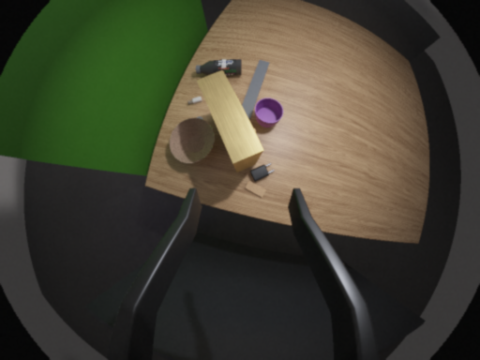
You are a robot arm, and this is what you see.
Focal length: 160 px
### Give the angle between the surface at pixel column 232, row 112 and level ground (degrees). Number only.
0

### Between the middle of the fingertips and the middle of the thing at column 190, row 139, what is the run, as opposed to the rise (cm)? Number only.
18.0

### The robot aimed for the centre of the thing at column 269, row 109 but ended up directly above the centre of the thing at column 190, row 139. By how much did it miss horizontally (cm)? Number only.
21.0

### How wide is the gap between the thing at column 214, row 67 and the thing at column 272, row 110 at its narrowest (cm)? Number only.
12.2

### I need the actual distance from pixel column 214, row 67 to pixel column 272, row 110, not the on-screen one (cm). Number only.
21.6

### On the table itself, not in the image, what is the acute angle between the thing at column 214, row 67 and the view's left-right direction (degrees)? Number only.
1

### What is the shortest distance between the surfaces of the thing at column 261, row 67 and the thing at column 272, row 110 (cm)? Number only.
1.1

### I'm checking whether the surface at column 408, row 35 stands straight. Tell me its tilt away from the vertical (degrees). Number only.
0

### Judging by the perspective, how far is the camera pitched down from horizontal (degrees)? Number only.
87

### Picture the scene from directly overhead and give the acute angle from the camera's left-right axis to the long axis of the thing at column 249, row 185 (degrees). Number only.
29

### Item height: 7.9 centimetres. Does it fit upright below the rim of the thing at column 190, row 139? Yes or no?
no

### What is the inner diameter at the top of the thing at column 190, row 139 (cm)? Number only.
11.6

